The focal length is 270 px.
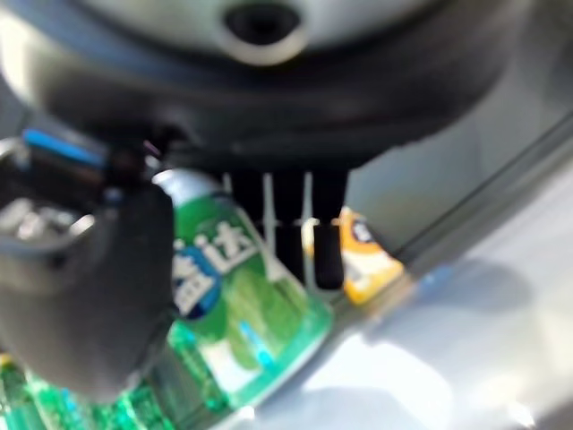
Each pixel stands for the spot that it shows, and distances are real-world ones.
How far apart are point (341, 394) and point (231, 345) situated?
0.031 m

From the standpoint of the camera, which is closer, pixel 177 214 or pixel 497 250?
pixel 497 250

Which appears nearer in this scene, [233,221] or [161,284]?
[161,284]

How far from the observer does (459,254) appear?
0.125 metres

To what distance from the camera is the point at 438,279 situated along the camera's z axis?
0.072 meters

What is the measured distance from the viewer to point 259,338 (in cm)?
7.3

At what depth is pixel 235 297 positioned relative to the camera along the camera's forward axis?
7.4cm

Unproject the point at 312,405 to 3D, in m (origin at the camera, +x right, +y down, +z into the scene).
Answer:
(0.008, 0.053, 0.080)

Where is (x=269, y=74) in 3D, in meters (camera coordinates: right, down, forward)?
(-0.003, -0.026, 0.047)

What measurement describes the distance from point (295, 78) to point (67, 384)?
8.1 centimetres

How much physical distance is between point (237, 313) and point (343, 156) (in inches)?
2.00

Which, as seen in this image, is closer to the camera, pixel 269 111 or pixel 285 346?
pixel 269 111

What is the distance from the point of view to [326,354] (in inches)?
3.57

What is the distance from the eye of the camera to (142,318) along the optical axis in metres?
0.060

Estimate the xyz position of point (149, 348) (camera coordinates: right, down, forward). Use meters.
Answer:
(-0.034, 0.031, 0.067)

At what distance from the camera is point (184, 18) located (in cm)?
3.9

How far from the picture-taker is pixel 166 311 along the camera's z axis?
0.216ft

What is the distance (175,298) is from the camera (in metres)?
0.071

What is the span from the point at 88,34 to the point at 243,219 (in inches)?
2.17

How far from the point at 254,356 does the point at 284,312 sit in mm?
14

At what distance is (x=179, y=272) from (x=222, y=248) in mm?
13
